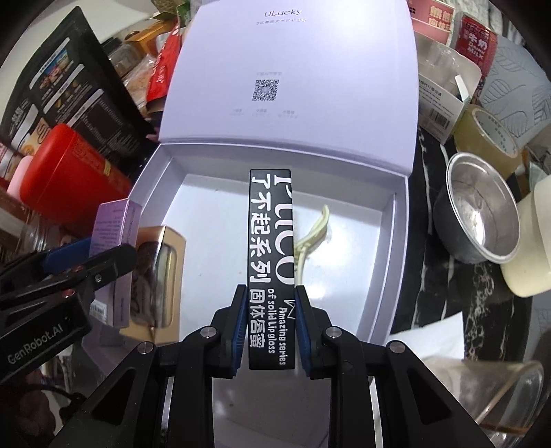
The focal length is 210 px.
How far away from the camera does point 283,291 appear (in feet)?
0.350

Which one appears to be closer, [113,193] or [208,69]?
[208,69]

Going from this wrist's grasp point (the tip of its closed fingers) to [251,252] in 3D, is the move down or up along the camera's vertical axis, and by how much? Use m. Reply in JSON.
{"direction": "up", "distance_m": 0.027}

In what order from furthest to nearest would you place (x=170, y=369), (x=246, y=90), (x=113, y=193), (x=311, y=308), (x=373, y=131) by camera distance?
(x=113, y=193) > (x=246, y=90) > (x=373, y=131) > (x=311, y=308) > (x=170, y=369)

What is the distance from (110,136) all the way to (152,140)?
0.066 meters

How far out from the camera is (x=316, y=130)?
130 millimetres

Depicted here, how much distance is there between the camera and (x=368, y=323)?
0.124 m

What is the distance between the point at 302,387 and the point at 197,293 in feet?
0.391

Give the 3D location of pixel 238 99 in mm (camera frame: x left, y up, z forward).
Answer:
(25, 106, 141)

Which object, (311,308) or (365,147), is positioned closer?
(311,308)

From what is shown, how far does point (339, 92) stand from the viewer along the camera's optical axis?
0.381ft

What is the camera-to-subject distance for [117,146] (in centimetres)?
21.4

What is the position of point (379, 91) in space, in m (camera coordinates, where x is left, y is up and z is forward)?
(-0.074, 0.097, 0.106)

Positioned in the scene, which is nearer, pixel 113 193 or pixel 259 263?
pixel 259 263

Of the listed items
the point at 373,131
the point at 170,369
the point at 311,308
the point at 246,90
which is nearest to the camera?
the point at 170,369

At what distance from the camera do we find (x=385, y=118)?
111 mm

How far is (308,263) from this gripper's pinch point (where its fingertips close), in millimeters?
49

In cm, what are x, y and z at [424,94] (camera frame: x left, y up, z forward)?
(-17.5, 16.0, 15.4)

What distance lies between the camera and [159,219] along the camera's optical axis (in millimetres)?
206

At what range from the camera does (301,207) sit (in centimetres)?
18.4

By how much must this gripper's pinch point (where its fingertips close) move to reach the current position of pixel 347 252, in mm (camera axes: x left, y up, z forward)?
(-60, 23, 34)

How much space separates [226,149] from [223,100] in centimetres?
4.3

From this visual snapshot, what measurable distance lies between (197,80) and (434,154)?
0.264 meters

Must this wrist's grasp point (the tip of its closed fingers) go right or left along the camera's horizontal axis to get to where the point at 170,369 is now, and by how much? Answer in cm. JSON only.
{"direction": "left", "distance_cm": 3.9}

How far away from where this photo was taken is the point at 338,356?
64 mm

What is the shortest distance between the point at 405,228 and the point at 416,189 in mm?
99

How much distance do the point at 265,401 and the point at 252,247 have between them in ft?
0.424
